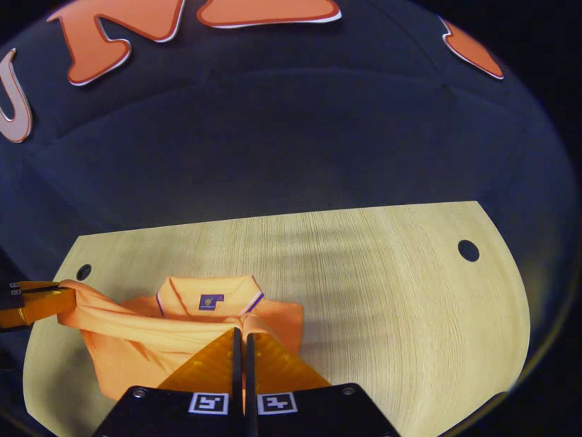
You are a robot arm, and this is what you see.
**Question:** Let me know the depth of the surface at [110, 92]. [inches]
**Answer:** 7.4 in.

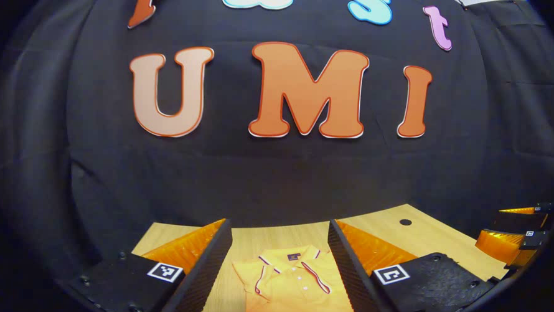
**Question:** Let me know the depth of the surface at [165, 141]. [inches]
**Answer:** 22.3 in.

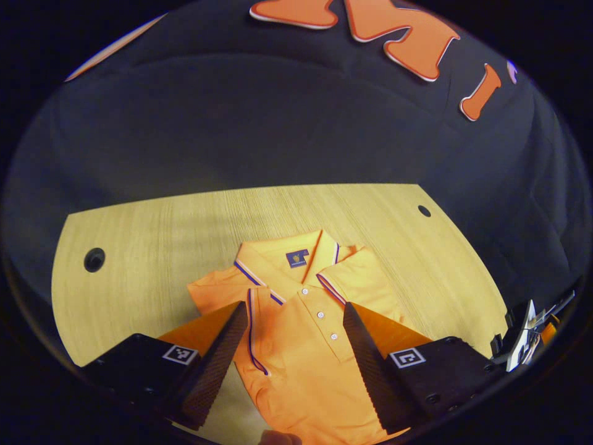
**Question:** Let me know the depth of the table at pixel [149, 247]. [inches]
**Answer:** 10.3 in.

